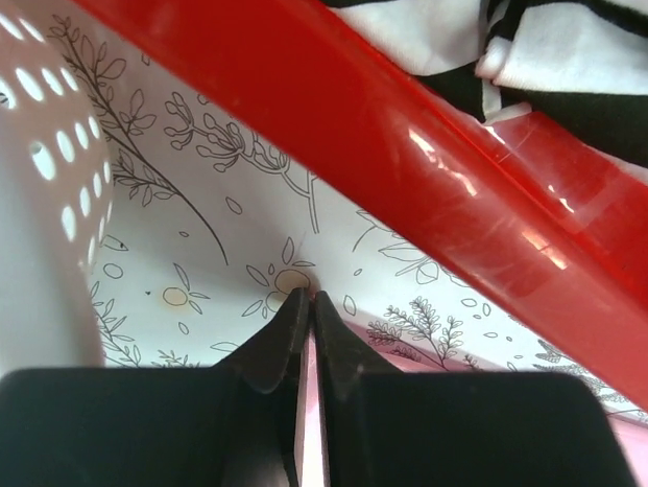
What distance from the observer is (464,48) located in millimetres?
99

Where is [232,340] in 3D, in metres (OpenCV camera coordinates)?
(-0.036, 0.037, 0.157)

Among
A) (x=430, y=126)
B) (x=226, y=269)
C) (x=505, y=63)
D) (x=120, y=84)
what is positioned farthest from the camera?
(x=226, y=269)

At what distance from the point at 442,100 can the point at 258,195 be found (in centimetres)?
6.1

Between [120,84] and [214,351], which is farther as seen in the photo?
[214,351]

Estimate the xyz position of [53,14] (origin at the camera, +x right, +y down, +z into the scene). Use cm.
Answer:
(-6.9, -5.8, 10.2)

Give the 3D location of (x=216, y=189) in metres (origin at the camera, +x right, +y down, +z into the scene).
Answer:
(-0.034, -0.017, 0.129)

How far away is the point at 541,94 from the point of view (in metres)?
0.085

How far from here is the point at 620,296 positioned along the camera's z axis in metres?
0.065

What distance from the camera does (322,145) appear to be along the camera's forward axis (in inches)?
1.98

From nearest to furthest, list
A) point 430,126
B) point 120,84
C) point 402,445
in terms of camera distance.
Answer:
1. point 402,445
2. point 430,126
3. point 120,84

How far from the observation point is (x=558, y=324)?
0.214 ft

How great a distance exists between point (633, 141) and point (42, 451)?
112 mm

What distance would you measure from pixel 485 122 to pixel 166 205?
9.9 centimetres

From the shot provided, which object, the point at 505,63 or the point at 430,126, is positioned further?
the point at 505,63

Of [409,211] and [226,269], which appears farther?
[226,269]

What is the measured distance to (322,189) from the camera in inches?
5.22

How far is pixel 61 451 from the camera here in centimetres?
2.9

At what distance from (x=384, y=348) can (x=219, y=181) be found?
3.68 inches

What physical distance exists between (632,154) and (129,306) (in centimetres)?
15.5

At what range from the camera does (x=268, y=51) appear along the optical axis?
0.046 metres

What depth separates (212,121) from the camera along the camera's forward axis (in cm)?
11.9

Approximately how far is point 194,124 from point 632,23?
0.106 metres
